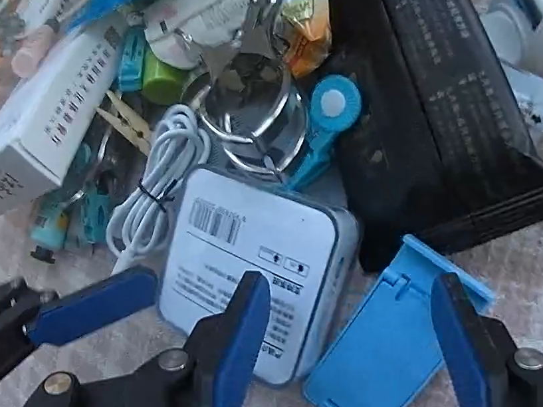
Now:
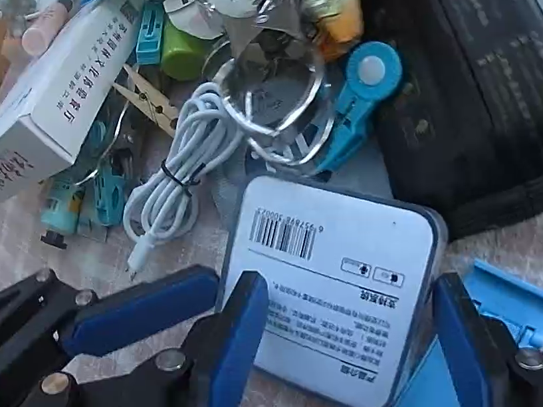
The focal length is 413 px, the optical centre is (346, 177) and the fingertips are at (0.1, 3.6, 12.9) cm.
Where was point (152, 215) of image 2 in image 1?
[132, 231]
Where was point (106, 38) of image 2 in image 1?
[91, 64]
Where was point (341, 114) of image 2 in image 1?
[305, 144]
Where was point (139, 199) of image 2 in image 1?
[119, 216]
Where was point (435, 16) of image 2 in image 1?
[392, 53]
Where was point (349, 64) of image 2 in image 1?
[313, 96]
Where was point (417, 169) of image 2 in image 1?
[373, 196]
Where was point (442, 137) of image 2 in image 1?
[396, 168]
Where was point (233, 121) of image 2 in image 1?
[202, 139]
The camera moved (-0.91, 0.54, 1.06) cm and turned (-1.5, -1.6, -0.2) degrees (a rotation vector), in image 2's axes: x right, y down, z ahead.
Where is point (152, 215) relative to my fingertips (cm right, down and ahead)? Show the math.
Match in image 1: (132, 231)
Lens distortion: too large to triangulate
Estimated depth ~ 16.1 cm
Right of the camera ~ -8.2 cm
Down from the camera ~ 1.6 cm
Offset = (right, down, depth) - fingertips = (-8.2, 1.6, 16.1) - (0.1, 3.6, 12.9) = (-8.3, -2.0, 3.2) cm
Between the fingers? no
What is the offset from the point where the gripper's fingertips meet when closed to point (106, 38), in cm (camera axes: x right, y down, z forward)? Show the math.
Match in image 1: (91, 64)
Lens distortion: too large to triangulate
Estimated depth ~ 17.8 cm
Right of the camera ~ -12.4 cm
Down from the camera ~ -7.2 cm
Offset = (right, down, depth) - fingertips = (-12.4, -7.2, 17.8) - (0.1, 3.6, 12.9) = (-12.5, -10.8, 4.9) cm
Between the fingers? no
